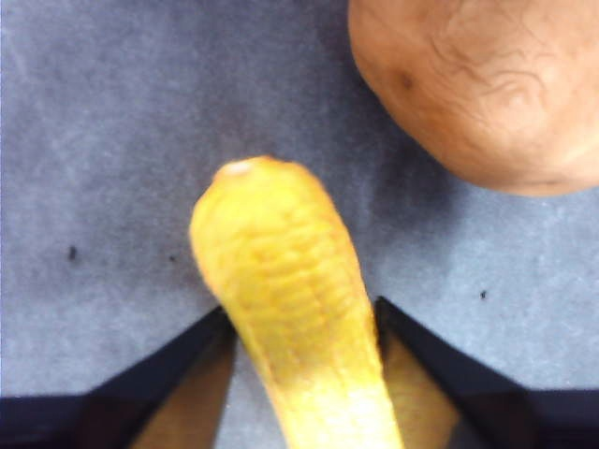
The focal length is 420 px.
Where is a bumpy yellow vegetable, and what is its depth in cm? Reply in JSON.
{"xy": [275, 254], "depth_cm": 10.4}
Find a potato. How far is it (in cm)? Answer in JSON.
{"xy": [489, 81], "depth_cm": 10.0}
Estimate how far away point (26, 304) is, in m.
0.13
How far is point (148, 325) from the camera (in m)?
0.12
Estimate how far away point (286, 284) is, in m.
0.10
